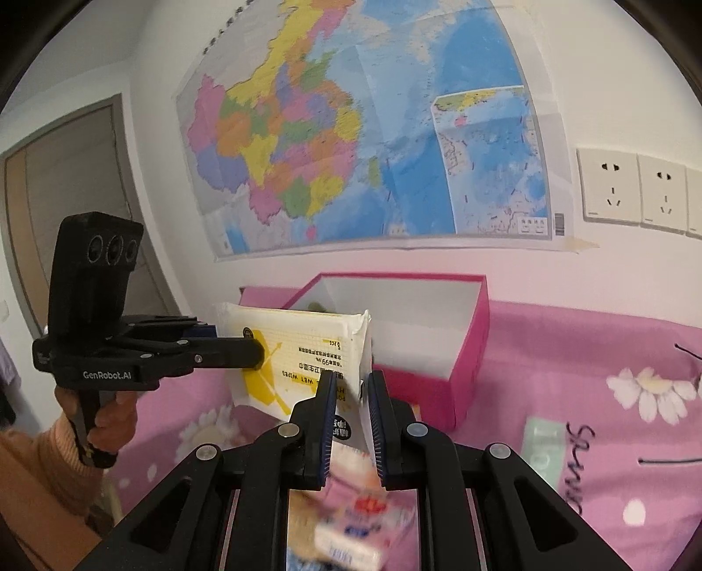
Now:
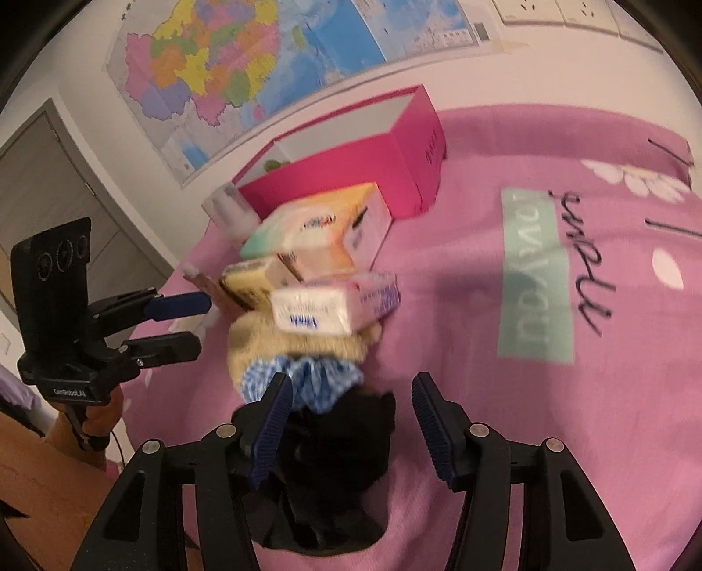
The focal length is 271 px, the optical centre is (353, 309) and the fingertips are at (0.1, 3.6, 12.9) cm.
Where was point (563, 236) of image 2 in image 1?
[562, 482]
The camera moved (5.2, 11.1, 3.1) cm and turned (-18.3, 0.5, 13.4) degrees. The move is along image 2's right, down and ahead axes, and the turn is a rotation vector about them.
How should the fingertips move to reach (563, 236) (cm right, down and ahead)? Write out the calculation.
Same point in image 1: (562, 482)
Lens distortion: too large to triangulate
Depth ~ 15.6 cm
Right of the camera ~ 16.1 cm
Down from the camera ~ -5.6 cm
Offset = (right, down, depth) - fingertips = (16.1, -5.6, 15.6) - (0.1, 3.6, 12.9) = (16.0, -9.2, 2.7) cm
Between the fingers? no
